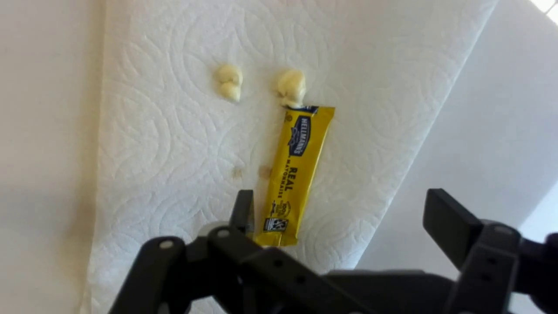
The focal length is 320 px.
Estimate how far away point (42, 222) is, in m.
0.18
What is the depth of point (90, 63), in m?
0.15
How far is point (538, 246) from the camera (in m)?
0.11
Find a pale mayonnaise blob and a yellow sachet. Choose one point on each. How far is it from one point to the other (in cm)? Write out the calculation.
Pale mayonnaise blob: pixel (291, 85), depth ≈ 15.3 cm
Yellow sachet: pixel (290, 182), depth ≈ 18.1 cm
Offset in the image plane ≈ 4.9 cm
Depth offset = 18.1 - 15.3 = 2.8 cm
Straight-line distance = √(offset in the image plane² + depth offset²) = √(4.9² + 2.8²) = 5.6 cm
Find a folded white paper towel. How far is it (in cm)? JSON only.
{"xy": [153, 131], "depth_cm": 16.3}
